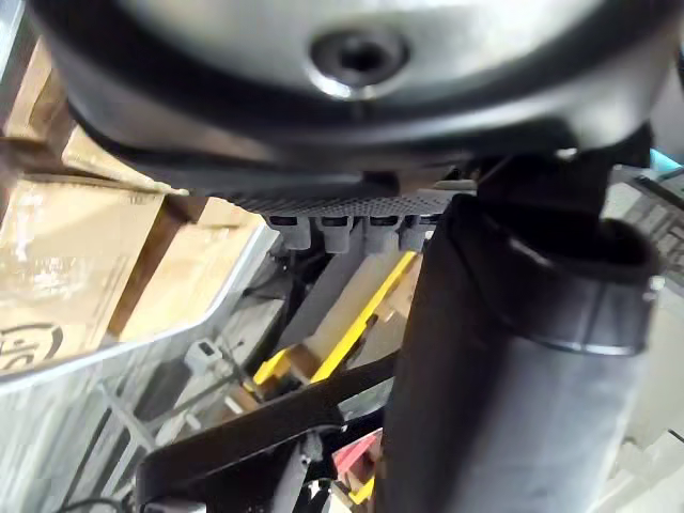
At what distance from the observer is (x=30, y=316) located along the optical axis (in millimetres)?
349

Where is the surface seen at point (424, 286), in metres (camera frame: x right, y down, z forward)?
(0.012, 0.002, 0.058)

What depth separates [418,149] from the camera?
0.05 meters

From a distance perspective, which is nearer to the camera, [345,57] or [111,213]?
[345,57]

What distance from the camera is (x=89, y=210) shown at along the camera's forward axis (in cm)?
32.5

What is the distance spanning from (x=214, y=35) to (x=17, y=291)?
435 mm

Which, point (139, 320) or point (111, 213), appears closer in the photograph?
point (111, 213)

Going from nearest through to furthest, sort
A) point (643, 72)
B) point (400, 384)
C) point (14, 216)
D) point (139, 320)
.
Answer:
point (643, 72), point (400, 384), point (14, 216), point (139, 320)

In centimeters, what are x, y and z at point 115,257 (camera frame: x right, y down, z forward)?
(-29.1, -2.1, 38.7)

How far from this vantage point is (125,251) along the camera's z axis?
0.39m

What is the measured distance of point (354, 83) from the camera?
4.2cm

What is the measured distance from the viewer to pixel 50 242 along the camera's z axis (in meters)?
0.32

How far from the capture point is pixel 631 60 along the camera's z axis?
3.7 centimetres

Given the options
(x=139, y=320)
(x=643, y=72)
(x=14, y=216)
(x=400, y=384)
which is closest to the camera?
(x=643, y=72)

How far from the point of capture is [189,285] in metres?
0.54

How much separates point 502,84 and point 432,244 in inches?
1.02

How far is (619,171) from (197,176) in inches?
2.80

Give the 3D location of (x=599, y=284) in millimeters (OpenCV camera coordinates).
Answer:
(30, 1, 39)

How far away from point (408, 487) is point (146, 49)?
8.0 centimetres

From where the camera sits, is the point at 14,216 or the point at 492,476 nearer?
the point at 492,476

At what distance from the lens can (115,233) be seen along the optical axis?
14.42 inches

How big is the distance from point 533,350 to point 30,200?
1.317 feet

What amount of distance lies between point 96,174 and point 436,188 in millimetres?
378
